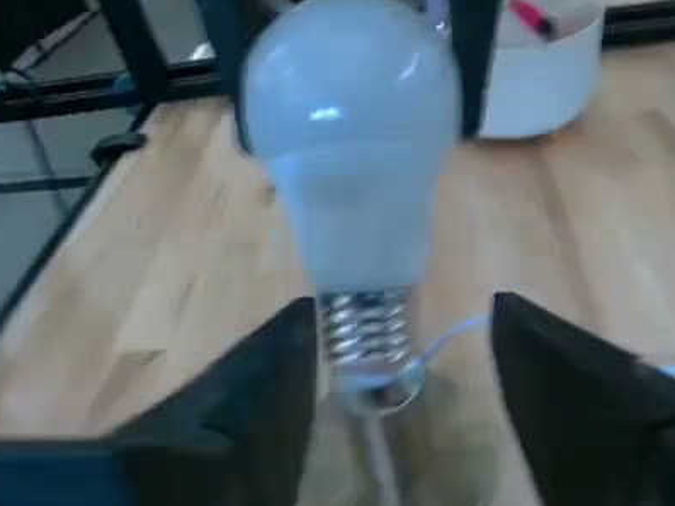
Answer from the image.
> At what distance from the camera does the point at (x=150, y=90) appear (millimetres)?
684 millimetres
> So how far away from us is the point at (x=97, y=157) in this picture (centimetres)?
61 centimetres
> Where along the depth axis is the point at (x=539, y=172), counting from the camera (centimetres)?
45 centimetres
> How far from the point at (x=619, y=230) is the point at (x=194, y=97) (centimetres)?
51 centimetres
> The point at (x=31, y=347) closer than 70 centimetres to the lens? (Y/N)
Y
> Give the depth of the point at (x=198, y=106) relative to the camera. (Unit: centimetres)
66 centimetres
